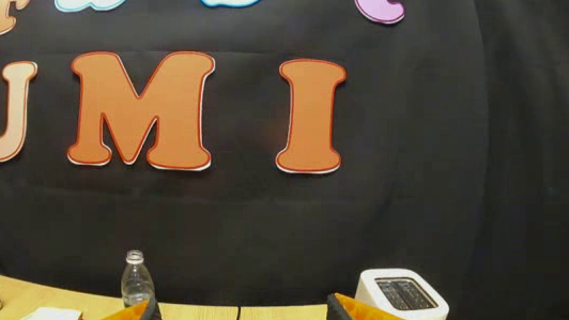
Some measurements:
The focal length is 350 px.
The distance between the lens and point 145,287 is 54.4 cm.
In this image, the depth of point 14,267 is roughly 69.4 cm.
Taking depth into account, point 370,146 and point 86,265 are 80.7 cm apart.
When point 421,234 and point 86,265 are compared by distance to the camera, the closer is point 86,265.
Measured from the camera, point 449,172 sits behind point 300,318 by 19.4 cm.
In the real scene, point 145,287 and point 449,172 are separated by 81.4 cm, point to point.
